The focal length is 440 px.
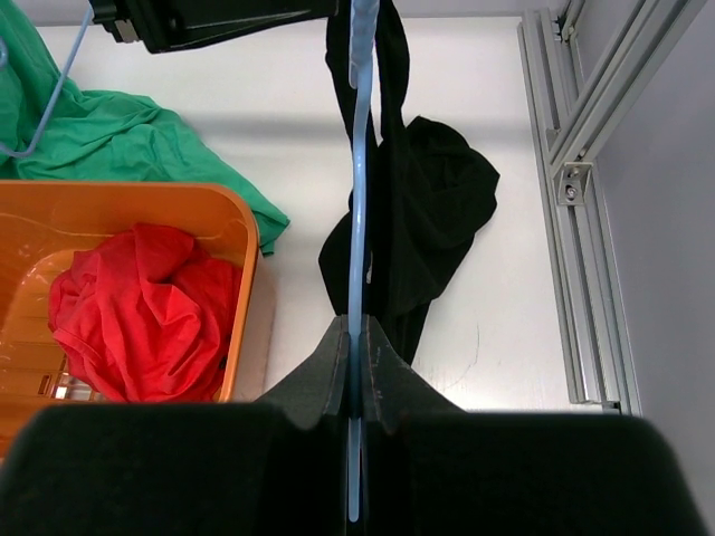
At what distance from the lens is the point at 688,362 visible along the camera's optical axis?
437 mm

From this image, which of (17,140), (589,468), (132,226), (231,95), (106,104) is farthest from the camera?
(231,95)

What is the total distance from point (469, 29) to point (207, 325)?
25.50 inches

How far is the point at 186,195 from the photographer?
0.457 metres

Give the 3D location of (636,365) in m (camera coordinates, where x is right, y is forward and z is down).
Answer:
(0.336, 0.524, 0.112)

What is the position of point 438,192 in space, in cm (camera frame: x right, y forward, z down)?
(10.5, 57.3, -10.7)

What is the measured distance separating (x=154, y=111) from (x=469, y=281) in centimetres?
53.3

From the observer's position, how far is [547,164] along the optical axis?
1.918ft

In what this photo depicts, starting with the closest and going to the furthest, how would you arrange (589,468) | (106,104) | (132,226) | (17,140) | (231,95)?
(589,468) → (132,226) → (17,140) → (106,104) → (231,95)

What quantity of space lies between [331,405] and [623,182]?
2.022ft

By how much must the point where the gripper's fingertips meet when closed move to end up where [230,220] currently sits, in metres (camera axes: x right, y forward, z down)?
(-0.141, 0.334, -0.077)

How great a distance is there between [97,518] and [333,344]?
0.084m

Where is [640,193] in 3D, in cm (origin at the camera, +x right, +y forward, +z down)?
(34.2, 52.5, -9.7)

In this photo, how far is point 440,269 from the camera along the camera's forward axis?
0.545 m

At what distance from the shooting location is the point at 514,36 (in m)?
0.723

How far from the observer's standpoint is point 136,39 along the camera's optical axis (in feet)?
0.631

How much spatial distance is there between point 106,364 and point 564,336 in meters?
0.503

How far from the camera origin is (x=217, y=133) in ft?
2.244

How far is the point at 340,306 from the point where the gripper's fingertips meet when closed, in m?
0.401

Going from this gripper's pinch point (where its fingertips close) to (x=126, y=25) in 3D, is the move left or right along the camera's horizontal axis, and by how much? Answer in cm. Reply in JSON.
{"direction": "left", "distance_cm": 9.9}

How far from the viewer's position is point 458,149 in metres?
0.606

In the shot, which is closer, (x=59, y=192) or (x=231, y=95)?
(x=59, y=192)

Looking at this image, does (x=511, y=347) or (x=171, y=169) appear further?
(x=171, y=169)

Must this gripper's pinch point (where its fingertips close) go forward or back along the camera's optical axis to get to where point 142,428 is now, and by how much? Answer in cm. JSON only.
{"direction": "back", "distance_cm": 11.6}

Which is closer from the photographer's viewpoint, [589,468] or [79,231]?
[589,468]

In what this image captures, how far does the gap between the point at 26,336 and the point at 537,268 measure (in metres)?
0.660

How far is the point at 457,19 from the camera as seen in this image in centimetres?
74.6
